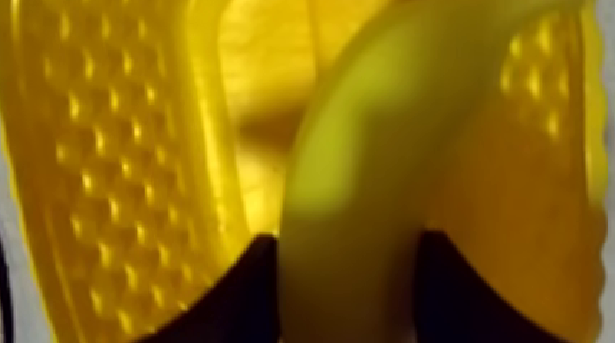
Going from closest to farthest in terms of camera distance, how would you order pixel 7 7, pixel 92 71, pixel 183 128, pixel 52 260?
pixel 7 7 → pixel 52 260 → pixel 92 71 → pixel 183 128

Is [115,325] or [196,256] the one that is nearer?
[115,325]

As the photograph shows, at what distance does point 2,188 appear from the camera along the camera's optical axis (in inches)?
11.35

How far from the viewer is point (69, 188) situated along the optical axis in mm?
190

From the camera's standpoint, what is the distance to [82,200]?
0.644 feet

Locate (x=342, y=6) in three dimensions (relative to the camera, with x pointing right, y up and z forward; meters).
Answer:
(0.014, 0.071, 0.232)

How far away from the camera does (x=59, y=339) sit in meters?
0.176

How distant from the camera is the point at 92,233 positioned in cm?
19.9

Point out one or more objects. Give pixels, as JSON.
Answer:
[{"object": "banana", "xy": [362, 148]}]

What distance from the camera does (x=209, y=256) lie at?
258 millimetres

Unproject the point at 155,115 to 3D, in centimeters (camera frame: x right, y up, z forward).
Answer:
(-6.6, 2.4, 23.6)

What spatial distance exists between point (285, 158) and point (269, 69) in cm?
4.0

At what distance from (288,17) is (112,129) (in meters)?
0.089

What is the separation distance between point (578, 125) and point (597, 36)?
0.025m

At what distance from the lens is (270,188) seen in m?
0.256

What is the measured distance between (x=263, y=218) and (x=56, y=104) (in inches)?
4.40

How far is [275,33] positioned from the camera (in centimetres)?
24.1

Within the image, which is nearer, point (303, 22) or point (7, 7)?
point (7, 7)
